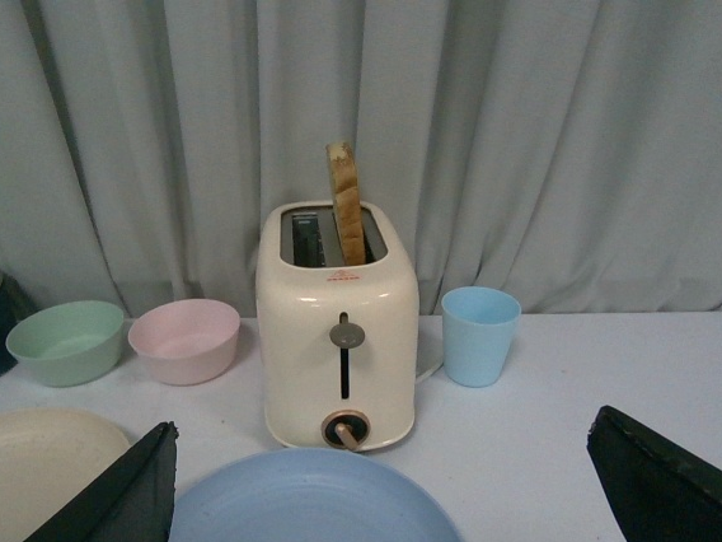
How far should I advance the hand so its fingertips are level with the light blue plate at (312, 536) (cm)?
approximately 16.3cm
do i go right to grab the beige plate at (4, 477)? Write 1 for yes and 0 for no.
0
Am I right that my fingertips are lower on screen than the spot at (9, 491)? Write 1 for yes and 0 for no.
0
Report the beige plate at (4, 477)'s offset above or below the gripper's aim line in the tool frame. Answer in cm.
down 26.7cm
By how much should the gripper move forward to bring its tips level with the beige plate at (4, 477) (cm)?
approximately 22.3cm
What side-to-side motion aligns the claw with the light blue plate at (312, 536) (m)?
left 0.016m
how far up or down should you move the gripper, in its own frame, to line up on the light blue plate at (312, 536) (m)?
down 0.260m
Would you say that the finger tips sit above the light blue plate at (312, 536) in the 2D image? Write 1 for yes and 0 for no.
1
